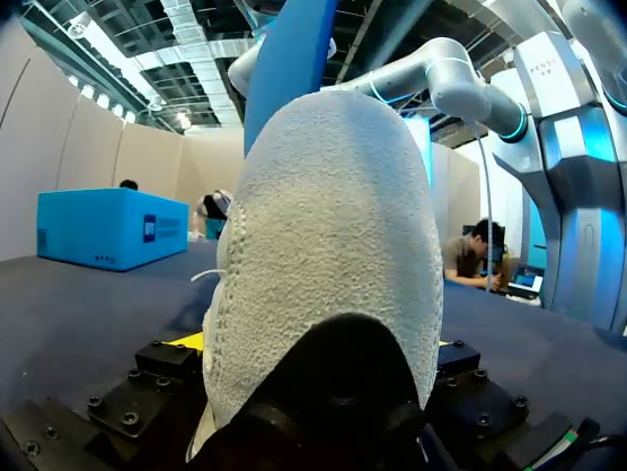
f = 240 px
The real-world distance between the point at <158, 203> and the point at <468, 245> is approximately 184 cm.
Looking through the camera, the point at <158, 203> is about 44 cm away.
A string stretched from the point at <320, 304> to the point at <167, 156> would measure 285 cm.
In the real scene, the point at <211, 96> and the point at <137, 230> are separated by 580 cm, point to point.
